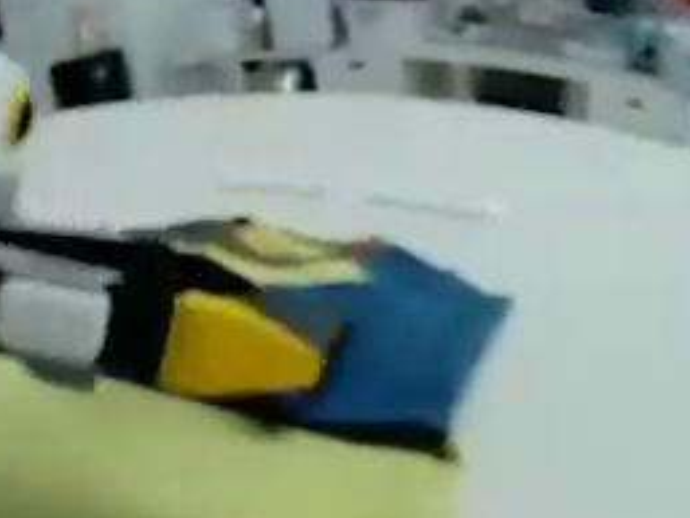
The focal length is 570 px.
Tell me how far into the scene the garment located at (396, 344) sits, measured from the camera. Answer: 11.8 in
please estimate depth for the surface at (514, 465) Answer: 8.9 in
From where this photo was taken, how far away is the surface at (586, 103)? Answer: 84.5 in
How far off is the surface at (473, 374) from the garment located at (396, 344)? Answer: 1.8 in
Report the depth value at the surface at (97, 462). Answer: 8.7 in
